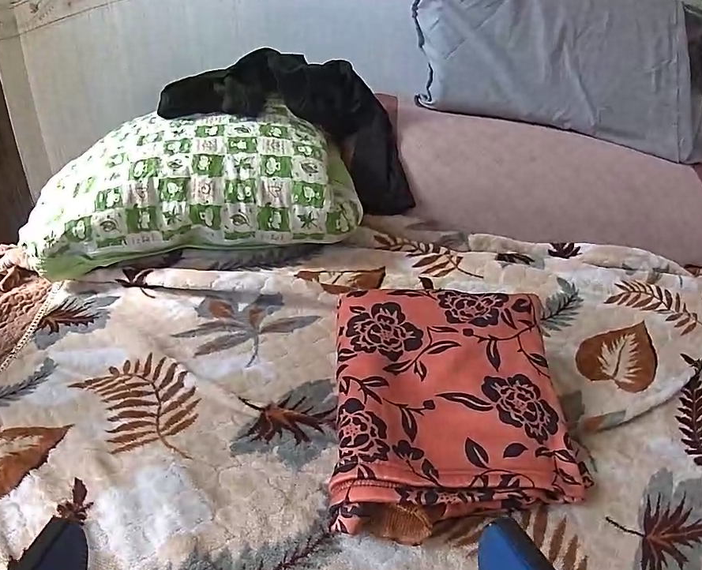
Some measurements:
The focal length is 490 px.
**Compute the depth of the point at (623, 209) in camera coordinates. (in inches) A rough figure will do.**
It's 30 inches away.

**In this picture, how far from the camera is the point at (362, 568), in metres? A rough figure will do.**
It's roughly 0.32 metres from the lens.

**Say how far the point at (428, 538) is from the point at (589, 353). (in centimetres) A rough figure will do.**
It comes to 36 centimetres.

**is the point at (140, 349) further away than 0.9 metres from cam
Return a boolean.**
False

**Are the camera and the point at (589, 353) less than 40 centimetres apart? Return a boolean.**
False

